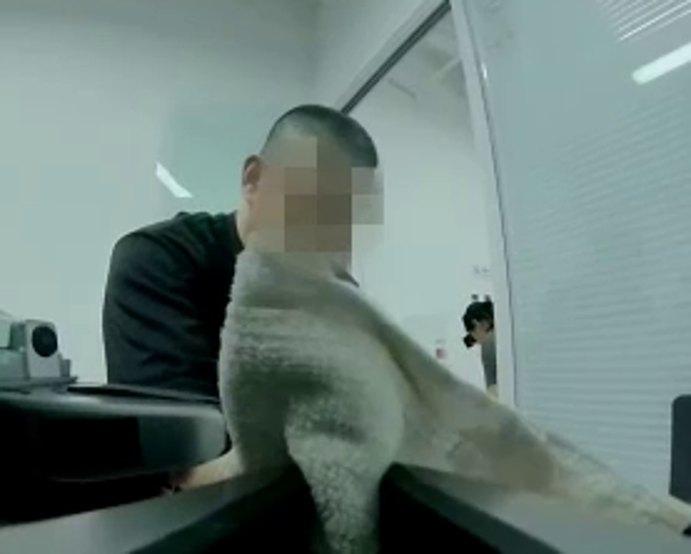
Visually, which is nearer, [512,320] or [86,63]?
[512,320]

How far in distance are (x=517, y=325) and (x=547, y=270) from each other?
0.17 m

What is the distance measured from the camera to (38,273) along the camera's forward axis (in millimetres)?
1607

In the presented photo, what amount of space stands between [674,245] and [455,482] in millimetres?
785

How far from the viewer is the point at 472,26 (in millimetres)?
1107

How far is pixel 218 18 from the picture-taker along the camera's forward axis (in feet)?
7.03

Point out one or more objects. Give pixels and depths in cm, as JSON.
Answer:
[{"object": "white fluffy cloth", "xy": [320, 393], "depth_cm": 9.9}]

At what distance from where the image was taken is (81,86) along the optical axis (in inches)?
68.94

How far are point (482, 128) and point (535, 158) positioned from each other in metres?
0.23

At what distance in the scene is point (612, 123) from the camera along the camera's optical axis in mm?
699

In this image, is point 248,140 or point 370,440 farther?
point 248,140

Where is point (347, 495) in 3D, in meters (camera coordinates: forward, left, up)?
(0.091, -0.001, -0.057)

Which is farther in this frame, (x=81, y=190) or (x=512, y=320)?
(x=81, y=190)

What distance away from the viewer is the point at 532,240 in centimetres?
89.7

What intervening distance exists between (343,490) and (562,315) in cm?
87.8

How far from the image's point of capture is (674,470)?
0.50 meters

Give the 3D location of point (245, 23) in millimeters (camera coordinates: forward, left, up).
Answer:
(2219, 669, 1708)

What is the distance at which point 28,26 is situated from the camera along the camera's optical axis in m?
1.62
